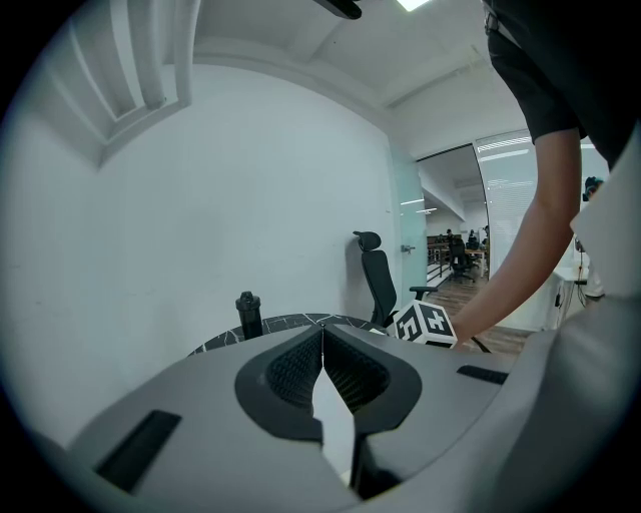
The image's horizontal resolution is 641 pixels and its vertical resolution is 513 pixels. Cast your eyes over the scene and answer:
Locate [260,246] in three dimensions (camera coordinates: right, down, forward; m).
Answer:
(-0.339, -0.048, 0.798)

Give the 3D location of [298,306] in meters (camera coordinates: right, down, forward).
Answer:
(-0.148, 0.320, 0.925)

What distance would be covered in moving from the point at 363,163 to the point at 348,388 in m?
1.586

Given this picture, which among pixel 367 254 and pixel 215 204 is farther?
pixel 367 254

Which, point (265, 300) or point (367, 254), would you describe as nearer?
point (265, 300)

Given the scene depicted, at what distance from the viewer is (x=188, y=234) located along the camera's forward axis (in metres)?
0.587

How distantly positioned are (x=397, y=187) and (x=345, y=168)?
835 millimetres

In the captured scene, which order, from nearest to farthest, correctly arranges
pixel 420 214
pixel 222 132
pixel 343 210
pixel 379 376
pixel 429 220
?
pixel 379 376, pixel 222 132, pixel 343 210, pixel 420 214, pixel 429 220

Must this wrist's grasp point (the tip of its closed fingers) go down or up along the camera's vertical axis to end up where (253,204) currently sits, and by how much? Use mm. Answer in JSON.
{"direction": "up", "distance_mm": 335}

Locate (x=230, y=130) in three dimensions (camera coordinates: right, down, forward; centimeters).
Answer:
(-54.7, -74.8, 66.7)

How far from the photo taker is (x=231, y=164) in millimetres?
692

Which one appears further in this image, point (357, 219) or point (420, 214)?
point (420, 214)

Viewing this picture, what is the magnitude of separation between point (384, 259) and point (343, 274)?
44.9cm

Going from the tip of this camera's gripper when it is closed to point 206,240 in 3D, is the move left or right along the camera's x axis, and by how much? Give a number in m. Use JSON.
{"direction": "left", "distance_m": 0.576}

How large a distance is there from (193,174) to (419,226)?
95.24 inches

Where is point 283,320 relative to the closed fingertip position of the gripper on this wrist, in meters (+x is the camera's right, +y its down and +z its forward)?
(-0.200, 0.269, 0.600)

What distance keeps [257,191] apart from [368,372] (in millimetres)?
920

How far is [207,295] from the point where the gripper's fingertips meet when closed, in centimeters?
79.1

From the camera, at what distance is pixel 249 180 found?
754 mm

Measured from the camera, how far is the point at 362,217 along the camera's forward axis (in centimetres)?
125.6

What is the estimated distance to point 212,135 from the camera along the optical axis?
61.3 cm

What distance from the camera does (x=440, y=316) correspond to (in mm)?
183

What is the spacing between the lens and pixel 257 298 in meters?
0.484

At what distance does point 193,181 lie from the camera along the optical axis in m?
0.586

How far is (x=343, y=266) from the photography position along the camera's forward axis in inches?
44.47

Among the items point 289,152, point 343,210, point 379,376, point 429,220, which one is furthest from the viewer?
point 429,220

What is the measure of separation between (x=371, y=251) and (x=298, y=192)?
0.692 m
